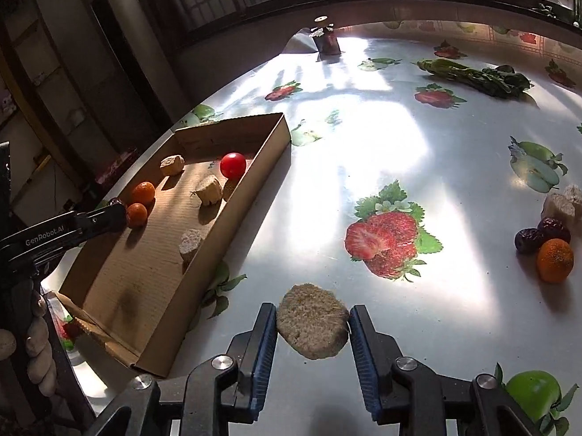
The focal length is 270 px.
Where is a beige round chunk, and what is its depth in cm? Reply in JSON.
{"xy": [313, 327], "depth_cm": 11.2}
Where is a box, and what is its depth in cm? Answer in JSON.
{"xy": [150, 267], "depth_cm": 24.5}
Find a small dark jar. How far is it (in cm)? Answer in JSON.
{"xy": [326, 39], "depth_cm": 52.5}
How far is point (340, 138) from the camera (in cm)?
29.6
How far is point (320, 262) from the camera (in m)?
0.203
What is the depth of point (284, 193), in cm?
26.1
